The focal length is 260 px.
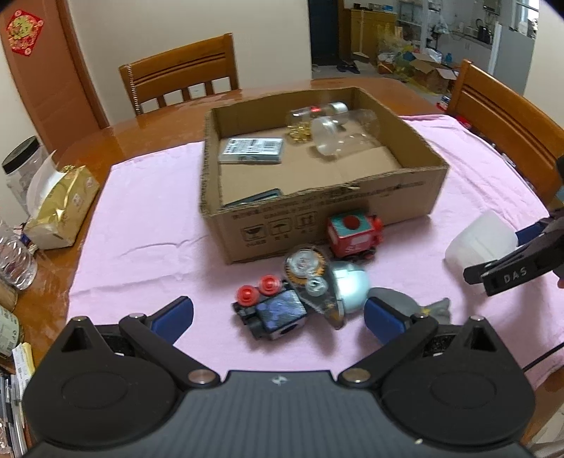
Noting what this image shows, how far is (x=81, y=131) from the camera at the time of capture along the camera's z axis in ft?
4.697

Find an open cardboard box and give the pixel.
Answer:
(405, 197)

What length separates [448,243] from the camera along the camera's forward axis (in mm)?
262

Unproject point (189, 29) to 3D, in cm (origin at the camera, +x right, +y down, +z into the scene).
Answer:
(-66.1, -154.5, 140.7)

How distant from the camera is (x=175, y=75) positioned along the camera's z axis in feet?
2.284

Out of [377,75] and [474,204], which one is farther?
[377,75]

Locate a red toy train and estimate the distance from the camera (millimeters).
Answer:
[354,233], 224 millimeters

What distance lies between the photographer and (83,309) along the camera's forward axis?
24.3cm

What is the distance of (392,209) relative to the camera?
0.257 m

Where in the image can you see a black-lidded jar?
[23, 169]

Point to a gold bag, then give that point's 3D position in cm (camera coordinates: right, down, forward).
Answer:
[62, 208], at (-32.4, -4.3, 29.2)

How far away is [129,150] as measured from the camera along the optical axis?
0.461 metres

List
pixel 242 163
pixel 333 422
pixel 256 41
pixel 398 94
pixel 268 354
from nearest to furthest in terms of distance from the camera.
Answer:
pixel 333 422 < pixel 268 354 < pixel 242 163 < pixel 398 94 < pixel 256 41

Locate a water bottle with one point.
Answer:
(14,261)

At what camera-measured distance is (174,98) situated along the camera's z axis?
4.853 feet

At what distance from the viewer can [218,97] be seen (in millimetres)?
574

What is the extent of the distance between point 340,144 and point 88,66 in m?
2.285

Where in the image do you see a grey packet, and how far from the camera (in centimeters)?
(252, 150), 35.4 centimeters

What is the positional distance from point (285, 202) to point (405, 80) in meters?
3.515

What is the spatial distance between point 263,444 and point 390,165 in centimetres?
35.1

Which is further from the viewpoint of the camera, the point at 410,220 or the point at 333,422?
the point at 410,220

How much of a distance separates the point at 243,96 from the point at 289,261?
0.488 meters

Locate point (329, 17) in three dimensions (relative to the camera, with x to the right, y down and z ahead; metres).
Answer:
(0.726, -3.151, 2.719)
